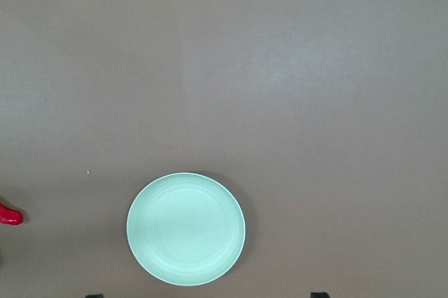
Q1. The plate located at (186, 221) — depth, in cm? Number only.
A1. 66.8

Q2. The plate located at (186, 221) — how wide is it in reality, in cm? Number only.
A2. 22.2

